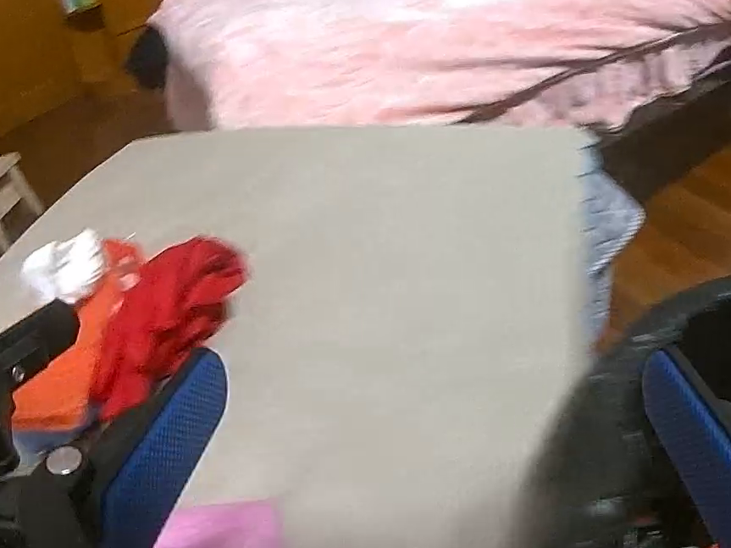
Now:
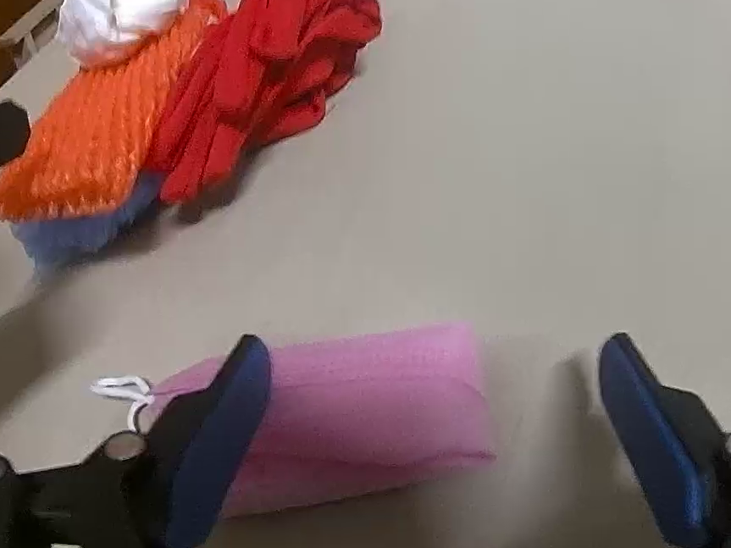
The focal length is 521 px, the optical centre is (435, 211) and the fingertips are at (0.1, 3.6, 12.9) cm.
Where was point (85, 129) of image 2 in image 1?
[51, 376]
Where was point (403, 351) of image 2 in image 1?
[231, 516]
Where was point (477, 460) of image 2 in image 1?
out of view
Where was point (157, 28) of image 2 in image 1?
[88, 293]
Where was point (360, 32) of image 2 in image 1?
[227, 289]
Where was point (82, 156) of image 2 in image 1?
[51, 396]
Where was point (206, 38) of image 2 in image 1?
[120, 304]
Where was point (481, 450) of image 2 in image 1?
out of view
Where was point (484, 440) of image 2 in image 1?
out of view
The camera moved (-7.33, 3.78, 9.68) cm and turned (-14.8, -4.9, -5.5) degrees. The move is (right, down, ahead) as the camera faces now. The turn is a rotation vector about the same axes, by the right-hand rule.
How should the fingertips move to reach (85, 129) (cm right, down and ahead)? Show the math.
In image 1: (51, 376)
Lens distortion: too large to triangulate
Estimated depth ≈ 15.4 cm
Right of the camera ≈ -12.5 cm
Down from the camera ≈ -3.0 cm
Offset = (right, down, depth) - fingertips = (-12.5, -3.0, 15.4) - (0.1, 3.6, 12.9) = (-12.6, -6.6, 2.5) cm
Between the fingers? no
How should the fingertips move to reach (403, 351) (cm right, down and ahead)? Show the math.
In image 1: (231, 516)
Lens distortion: too large to triangulate
Estimated depth ≈ 12.3 cm
Right of the camera = (x - centre x) * depth / focal length = (403 - 435) * 12.3 / 521 = -0.8 cm
Down from the camera = (y - centre y) * depth / focal length = (351 - 211) * 12.3 / 521 = 3.3 cm
Offset = (right, down, depth) - fingertips = (-0.8, 3.3, 12.3) - (0.1, 3.6, 12.9) = (-0.9, -0.3, -0.6) cm
Between the fingers? yes
